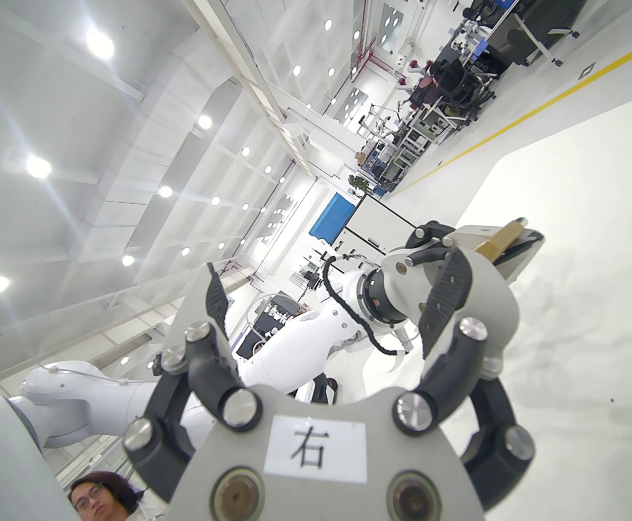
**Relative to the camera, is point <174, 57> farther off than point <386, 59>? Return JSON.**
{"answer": false}

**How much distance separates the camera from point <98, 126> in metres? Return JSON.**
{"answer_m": 2.27}

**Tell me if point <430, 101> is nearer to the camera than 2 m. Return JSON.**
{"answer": false}

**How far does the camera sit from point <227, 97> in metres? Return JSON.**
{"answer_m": 3.58}

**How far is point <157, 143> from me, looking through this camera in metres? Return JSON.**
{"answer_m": 2.90}

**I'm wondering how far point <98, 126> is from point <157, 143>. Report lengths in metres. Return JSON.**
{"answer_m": 0.67}

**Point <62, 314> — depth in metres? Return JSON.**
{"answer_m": 2.96}

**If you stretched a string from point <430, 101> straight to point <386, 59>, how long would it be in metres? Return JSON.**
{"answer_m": 2.47}

